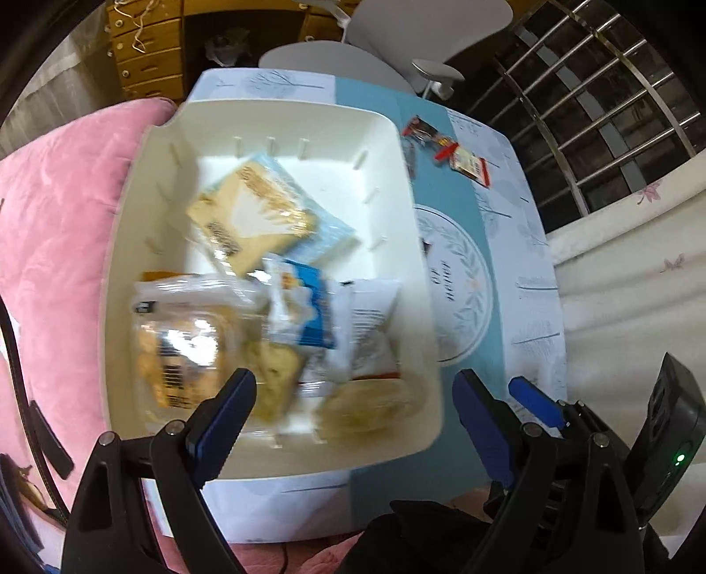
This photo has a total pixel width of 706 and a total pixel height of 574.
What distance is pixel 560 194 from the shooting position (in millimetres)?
512

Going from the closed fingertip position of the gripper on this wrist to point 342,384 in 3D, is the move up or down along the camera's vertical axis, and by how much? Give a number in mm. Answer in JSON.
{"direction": "down", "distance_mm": 26}

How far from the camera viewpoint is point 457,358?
30.0 cm

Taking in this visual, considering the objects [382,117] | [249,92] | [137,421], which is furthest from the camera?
[249,92]

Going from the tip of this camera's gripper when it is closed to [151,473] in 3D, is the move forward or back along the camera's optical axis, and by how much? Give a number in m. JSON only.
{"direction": "back", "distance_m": 0.076}

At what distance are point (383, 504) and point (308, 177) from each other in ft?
1.242

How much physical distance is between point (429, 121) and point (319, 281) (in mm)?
386

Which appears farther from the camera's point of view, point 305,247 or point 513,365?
point 513,365

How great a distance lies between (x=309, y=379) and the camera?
0.731 feet

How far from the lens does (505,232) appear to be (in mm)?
381

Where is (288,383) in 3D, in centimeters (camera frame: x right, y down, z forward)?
(-4.9, 6.6, 20.4)

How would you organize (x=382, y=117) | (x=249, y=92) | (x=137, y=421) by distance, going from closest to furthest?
(x=137, y=421), (x=382, y=117), (x=249, y=92)

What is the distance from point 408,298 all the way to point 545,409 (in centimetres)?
14.4

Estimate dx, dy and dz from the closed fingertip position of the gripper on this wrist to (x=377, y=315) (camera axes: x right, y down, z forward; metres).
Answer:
(0.020, -0.023, 0.081)

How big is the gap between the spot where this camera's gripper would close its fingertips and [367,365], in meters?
0.089

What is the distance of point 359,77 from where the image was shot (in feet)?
2.056

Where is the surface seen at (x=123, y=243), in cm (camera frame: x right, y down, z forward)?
(-17.2, -4.2, 14.8)

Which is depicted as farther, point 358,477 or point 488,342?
point 488,342

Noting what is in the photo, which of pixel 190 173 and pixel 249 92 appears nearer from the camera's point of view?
pixel 190 173

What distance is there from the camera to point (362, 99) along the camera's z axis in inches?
13.83

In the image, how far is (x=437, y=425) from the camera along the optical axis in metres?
0.180

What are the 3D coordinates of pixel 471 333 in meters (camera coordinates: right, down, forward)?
(0.150, 0.042, 0.313)

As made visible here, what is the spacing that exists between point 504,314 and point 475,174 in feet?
0.746

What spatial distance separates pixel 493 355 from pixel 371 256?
20.9 cm

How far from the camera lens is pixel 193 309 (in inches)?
6.10

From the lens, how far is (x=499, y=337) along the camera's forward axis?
32.9cm

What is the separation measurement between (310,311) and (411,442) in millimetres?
124
